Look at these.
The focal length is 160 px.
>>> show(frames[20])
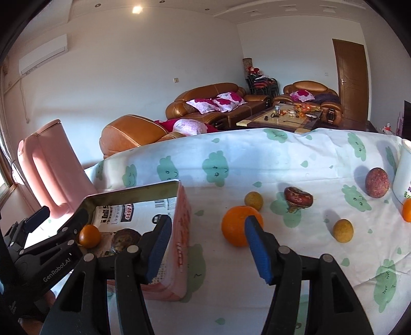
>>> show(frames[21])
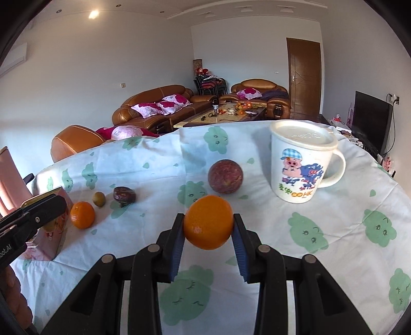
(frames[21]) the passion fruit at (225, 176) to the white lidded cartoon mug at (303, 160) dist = 10.2 centimetres
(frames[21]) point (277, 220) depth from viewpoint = 18.4 centimetres
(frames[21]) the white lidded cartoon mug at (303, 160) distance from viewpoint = 15.7 centimetres
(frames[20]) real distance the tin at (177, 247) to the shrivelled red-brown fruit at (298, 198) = 15.1 centimetres
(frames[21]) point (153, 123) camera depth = 193.7 centimetres
